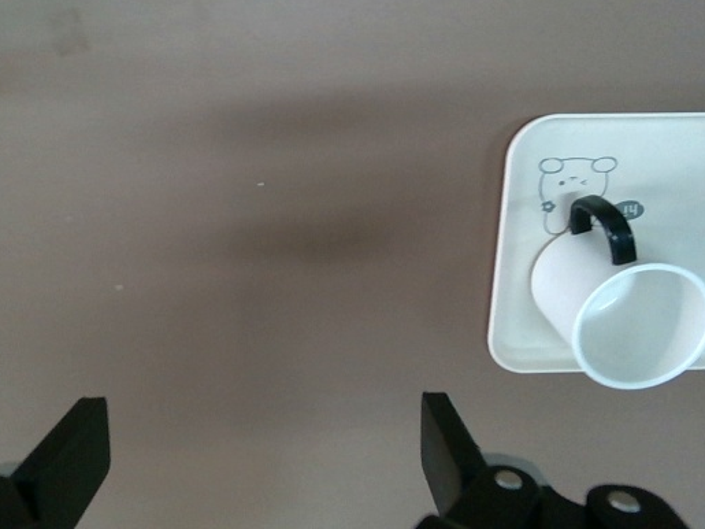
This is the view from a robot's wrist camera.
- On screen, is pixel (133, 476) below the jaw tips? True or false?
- True.
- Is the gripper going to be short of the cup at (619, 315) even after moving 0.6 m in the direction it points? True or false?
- False.
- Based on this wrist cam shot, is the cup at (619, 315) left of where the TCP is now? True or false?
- False.
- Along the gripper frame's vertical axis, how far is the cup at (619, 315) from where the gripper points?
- 0.051 m down.
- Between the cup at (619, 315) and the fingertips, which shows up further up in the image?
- The cup at (619, 315).
